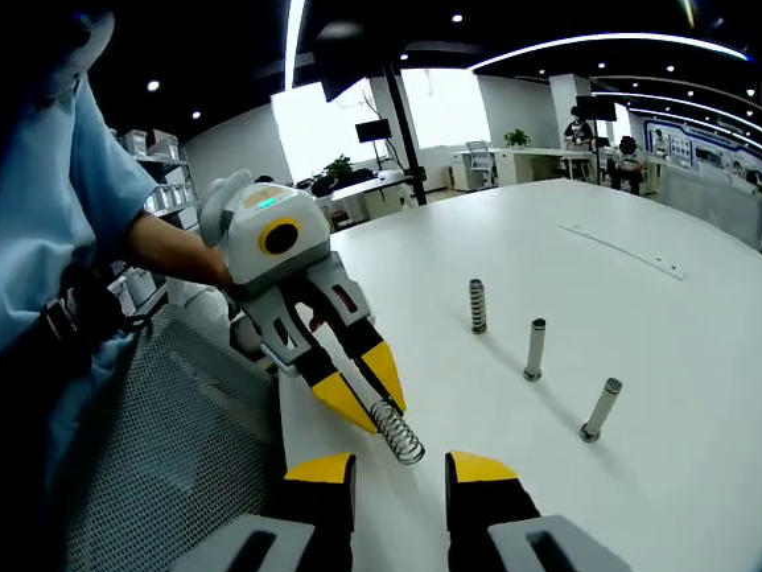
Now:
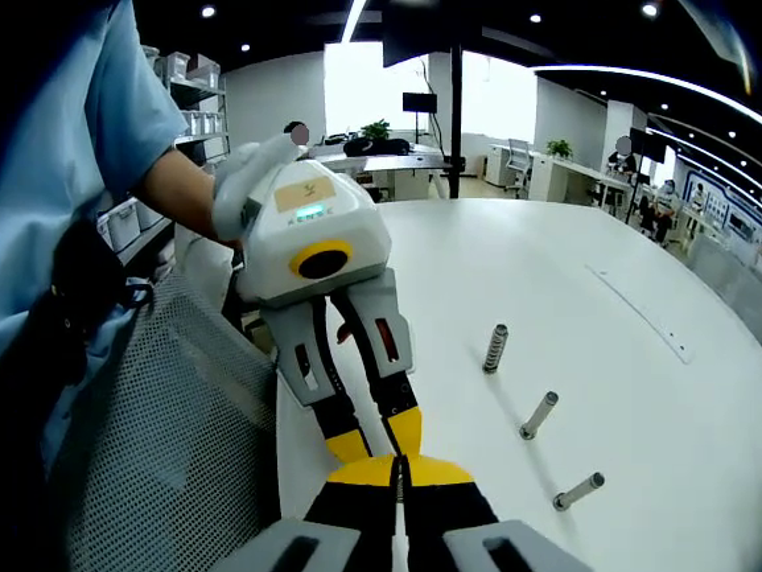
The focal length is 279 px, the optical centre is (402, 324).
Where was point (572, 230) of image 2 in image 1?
[539, 201]
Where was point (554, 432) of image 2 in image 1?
[558, 367]
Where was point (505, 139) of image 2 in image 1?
[463, 144]
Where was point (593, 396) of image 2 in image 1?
[593, 329]
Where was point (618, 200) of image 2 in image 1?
[585, 170]
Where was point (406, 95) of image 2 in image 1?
[358, 127]
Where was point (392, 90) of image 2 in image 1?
[344, 125]
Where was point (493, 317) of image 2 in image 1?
hidden
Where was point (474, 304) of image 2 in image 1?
[455, 282]
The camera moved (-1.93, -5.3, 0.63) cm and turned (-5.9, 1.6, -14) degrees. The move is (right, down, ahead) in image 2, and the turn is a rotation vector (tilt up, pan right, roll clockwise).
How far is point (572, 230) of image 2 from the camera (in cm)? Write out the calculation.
Same point in image 1: (539, 201)
Lens distortion: too large to triangulate
Estimated depth ≈ 64.9 cm
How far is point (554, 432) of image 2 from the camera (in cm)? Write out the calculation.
Same point in image 1: (558, 367)
Lens distortion: too large to triangulate
Estimated depth ≈ 22.5 cm
